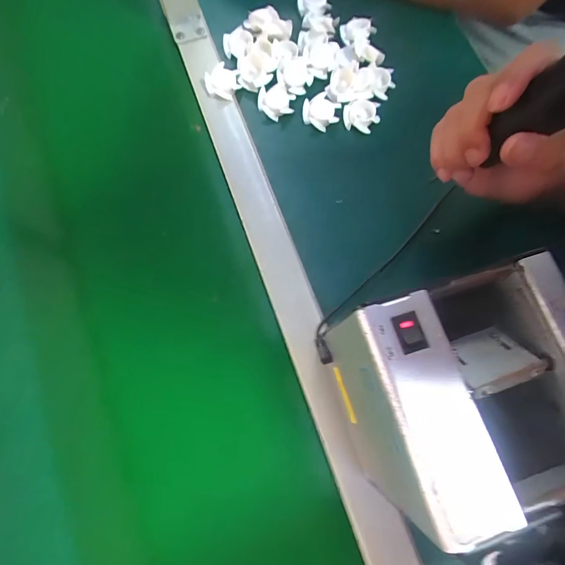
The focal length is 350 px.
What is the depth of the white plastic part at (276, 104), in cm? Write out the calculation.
Edges: (276, 82), (276, 122)
Real size ≈ 4.4 cm
Size in the image = 122 - 82 = 40 px
Depth = focal length × real size / size in the image = 350 × 4.4 / 40 = 38.5 cm
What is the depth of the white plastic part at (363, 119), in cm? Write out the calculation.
Edges: (342, 118), (380, 118)
Real size ≈ 4.2 cm
Size in the image = 380 - 342 = 38 px
Depth = focal length × real size / size in the image = 350 × 4.2 / 38 = 38.7 cm
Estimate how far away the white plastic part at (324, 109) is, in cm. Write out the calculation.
Edges: (323, 91), (323, 132)
Real size ≈ 4.6 cm
Size in the image = 132 - 91 = 41 px
Depth = focal length × real size / size in the image = 350 × 4.6 / 41 = 39.3 cm
